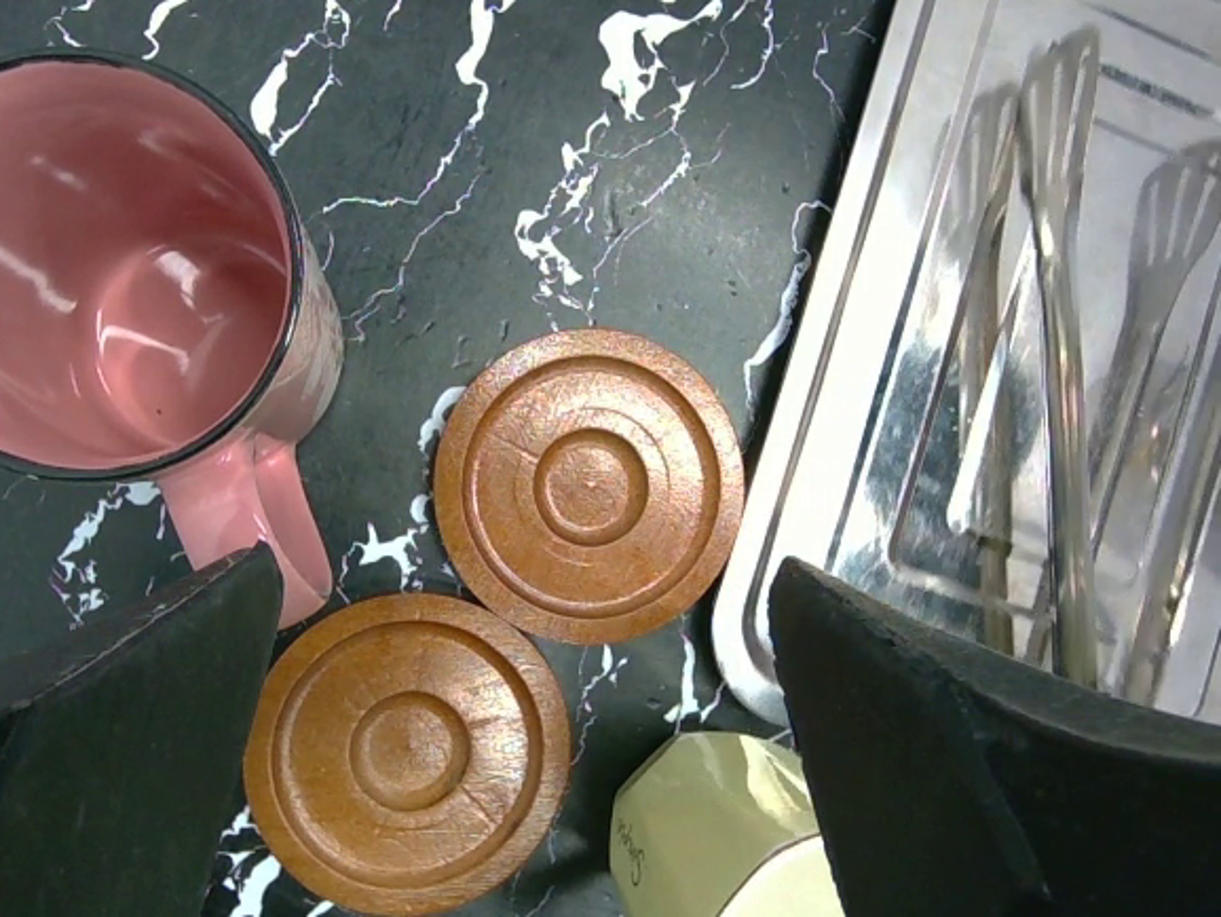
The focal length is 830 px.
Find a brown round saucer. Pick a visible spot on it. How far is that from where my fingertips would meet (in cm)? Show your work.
Where the fingertips would meet: at (519, 572), depth ≈ 14.9 cm
Brown round saucer: at (406, 757), depth ≈ 28.2 cm
Forward = object depth − fingertip depth = 28.2 − 14.9 = 13.3 cm
Right of the fingertips ≈ -4.0 cm
Down from the fingertips ≈ 8.0 cm
Total distance = √(forward² + right² + down²) = √(13.3² + (-4.0)² + 8.0²) = 16.0 cm
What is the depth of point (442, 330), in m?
0.290
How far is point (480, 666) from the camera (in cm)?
28.2
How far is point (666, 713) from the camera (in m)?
0.301
